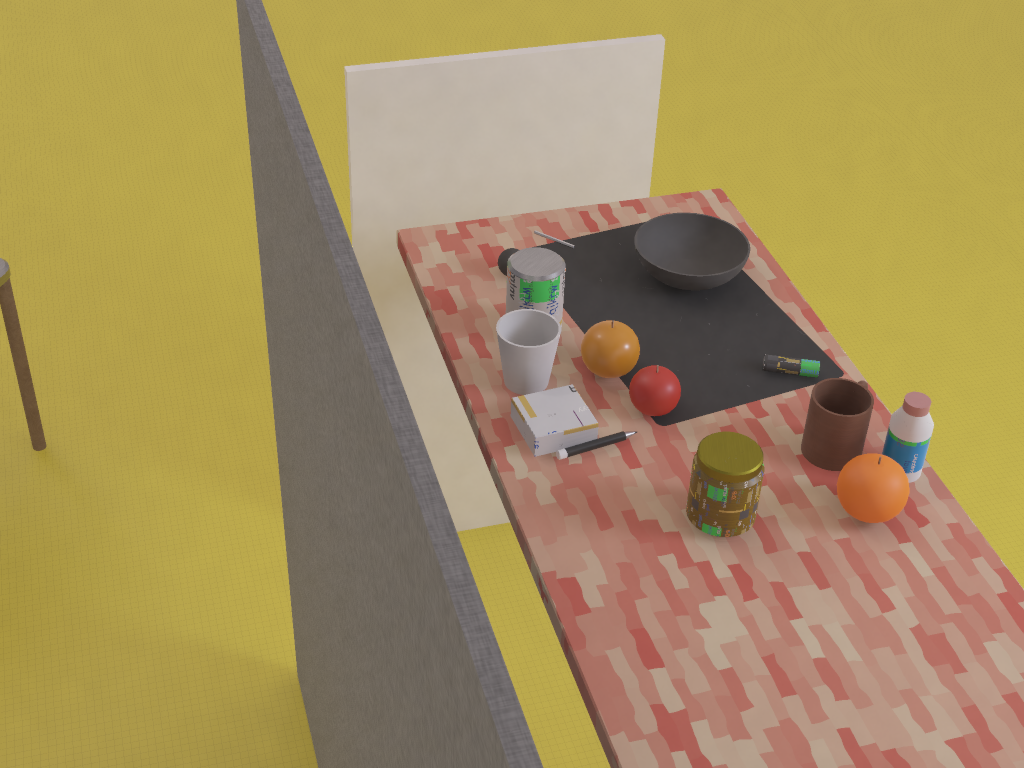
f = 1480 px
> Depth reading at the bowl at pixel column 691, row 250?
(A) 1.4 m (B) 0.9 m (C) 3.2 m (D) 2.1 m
D
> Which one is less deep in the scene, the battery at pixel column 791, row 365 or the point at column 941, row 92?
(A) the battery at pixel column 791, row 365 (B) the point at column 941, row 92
A
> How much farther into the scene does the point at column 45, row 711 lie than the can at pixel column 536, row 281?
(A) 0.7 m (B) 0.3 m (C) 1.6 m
A
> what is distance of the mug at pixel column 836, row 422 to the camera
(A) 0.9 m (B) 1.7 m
B
